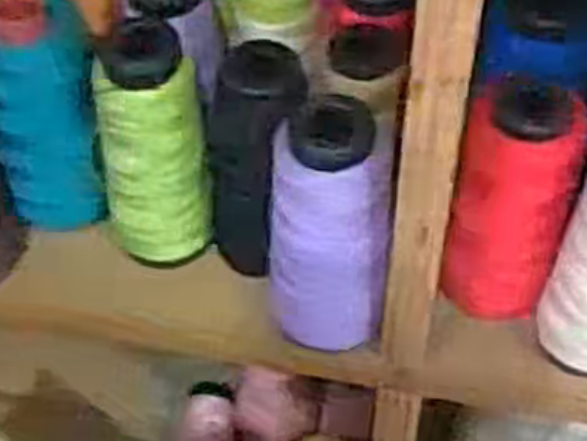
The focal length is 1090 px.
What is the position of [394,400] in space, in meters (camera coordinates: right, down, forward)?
(0.054, 0.098, 0.591)

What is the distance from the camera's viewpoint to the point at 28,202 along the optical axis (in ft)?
1.552

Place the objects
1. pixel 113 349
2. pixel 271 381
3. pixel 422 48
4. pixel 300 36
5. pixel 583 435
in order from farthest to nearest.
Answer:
1. pixel 113 349
2. pixel 271 381
3. pixel 583 435
4. pixel 300 36
5. pixel 422 48

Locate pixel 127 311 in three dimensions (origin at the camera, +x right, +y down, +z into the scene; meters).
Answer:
(-0.132, 0.072, 0.857)

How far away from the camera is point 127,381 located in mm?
842

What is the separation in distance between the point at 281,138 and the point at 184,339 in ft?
1.573

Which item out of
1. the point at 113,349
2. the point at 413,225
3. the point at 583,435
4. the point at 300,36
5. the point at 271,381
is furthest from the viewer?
the point at 113,349

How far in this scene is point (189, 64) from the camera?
1.426 feet

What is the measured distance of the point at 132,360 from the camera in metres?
0.848

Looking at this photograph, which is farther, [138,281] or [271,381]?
[138,281]

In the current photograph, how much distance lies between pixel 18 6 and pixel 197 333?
447 mm

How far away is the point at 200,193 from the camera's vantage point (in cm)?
46.9

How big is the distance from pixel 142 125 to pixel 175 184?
3.8 cm

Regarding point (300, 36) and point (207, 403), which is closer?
point (300, 36)

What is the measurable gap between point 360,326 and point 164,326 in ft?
1.430

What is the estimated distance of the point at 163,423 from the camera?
0.830 meters

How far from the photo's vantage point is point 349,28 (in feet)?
1.401

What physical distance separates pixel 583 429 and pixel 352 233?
0.203 meters

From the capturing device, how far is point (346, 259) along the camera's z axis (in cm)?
42.2

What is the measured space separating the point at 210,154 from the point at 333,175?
0.076 metres

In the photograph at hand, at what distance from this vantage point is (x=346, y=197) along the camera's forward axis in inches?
15.92

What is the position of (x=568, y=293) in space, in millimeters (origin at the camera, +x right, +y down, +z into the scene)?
(109, 29, 435)

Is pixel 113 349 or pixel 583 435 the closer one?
pixel 583 435
